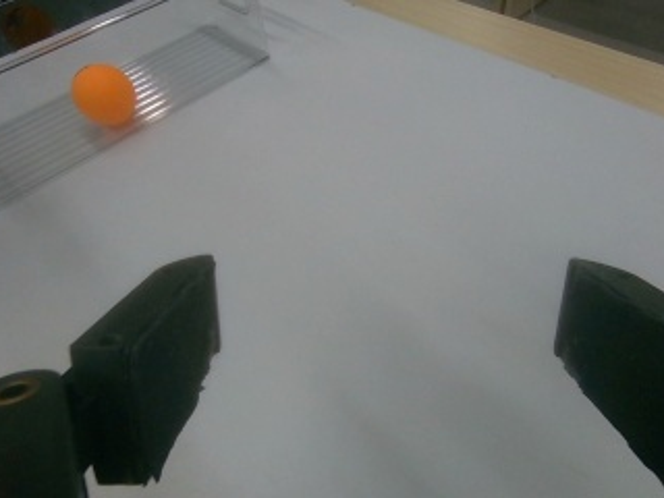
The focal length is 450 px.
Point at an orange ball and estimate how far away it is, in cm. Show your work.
Pixel: (102, 92)
Edges: (85, 114), (125, 75)
Span in pixels = √((125 - 85)² + (114 - 75)²) = 56 px
Physical span ≈ 3.8 cm
Distance = focal length × physical span / span in pixels = 450 × 3.8 / 56 = 30.5 cm
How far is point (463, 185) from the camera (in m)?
0.26
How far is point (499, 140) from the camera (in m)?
0.29
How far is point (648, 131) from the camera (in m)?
0.28
